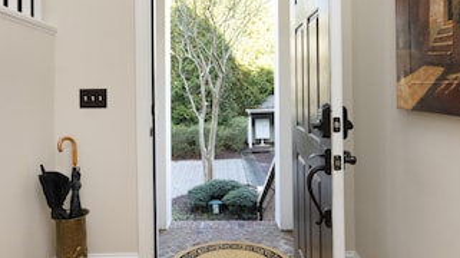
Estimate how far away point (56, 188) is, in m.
2.105
